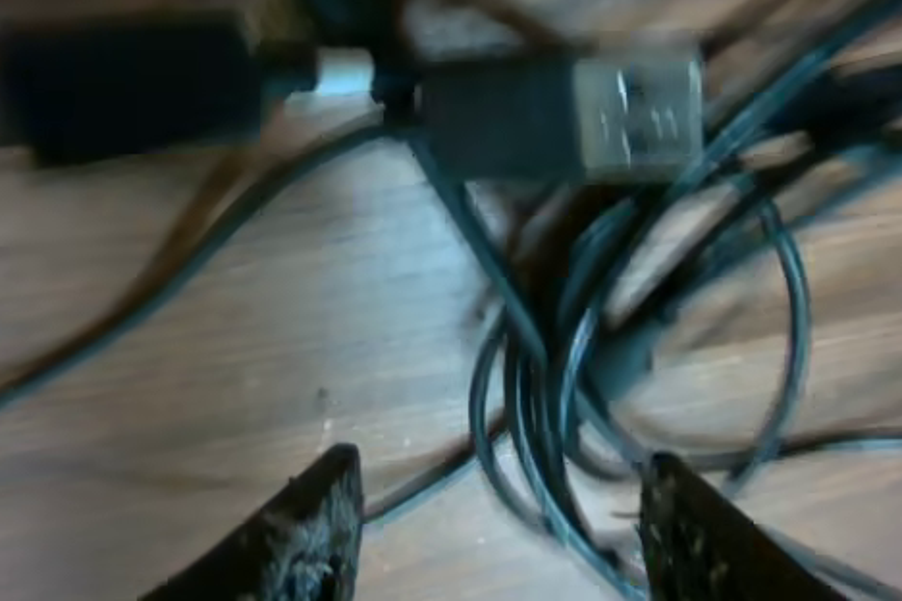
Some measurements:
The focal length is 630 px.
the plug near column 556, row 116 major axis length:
30 mm
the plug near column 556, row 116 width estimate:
13 mm
